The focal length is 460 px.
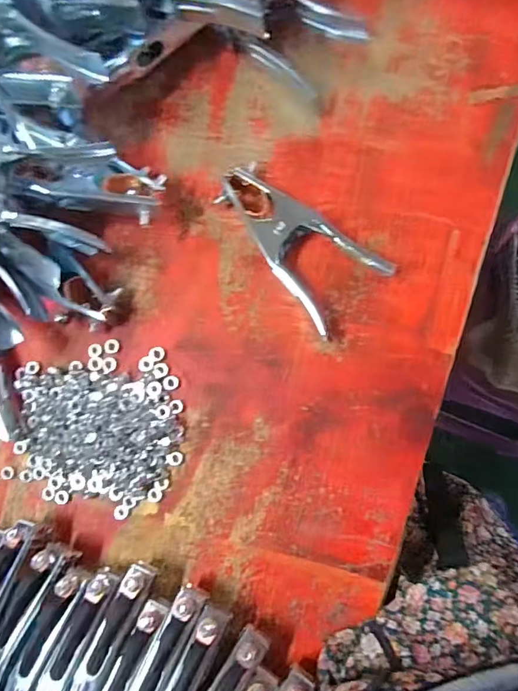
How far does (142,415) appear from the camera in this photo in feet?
1.348

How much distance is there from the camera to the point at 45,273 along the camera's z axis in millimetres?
422

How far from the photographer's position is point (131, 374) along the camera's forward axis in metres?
0.431

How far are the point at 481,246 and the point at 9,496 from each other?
1.585ft

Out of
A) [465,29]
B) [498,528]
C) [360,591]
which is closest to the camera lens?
[360,591]

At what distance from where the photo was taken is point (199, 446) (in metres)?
0.413

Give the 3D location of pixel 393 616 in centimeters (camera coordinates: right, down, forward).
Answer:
(10.6, 21.4, 33.7)

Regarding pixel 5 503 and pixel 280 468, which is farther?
pixel 5 503

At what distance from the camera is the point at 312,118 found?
43.0cm

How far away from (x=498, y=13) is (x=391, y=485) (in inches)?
15.82

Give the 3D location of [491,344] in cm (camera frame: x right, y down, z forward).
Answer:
(31.0, 0.1, 60.4)

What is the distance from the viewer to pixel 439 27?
16.30 inches

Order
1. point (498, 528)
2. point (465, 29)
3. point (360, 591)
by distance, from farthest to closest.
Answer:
point (498, 528) > point (465, 29) > point (360, 591)

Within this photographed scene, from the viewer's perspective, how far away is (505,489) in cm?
110.6

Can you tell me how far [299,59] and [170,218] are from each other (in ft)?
0.586

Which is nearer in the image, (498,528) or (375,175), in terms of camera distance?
(375,175)

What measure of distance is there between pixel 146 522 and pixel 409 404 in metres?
0.260

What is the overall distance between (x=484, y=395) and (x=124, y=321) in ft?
1.757

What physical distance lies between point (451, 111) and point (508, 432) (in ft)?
2.303

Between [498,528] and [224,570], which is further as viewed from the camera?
[498,528]

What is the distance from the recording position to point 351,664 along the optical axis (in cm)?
32.2

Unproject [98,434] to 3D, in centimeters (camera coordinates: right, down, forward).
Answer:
(-14.0, 7.9, 40.4)

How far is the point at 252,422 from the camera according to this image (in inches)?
16.00
